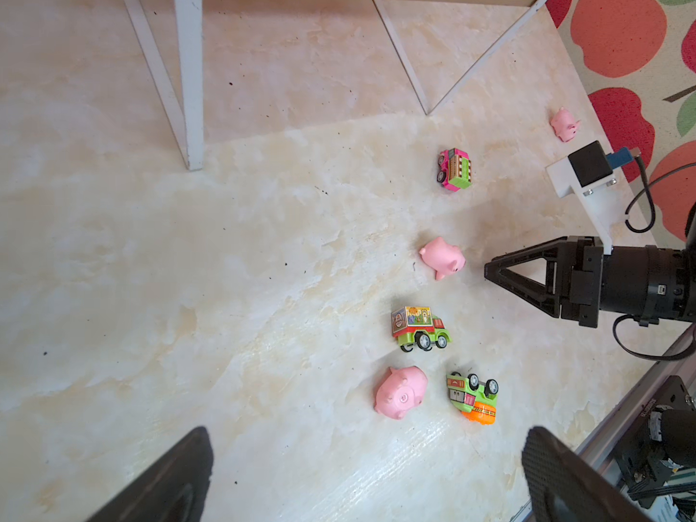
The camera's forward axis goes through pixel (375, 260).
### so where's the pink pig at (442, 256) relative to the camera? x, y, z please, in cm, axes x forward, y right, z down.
(33.5, 7.5, 0.0)

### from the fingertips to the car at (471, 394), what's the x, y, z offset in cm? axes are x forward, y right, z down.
(20.9, 9.6, 7.0)

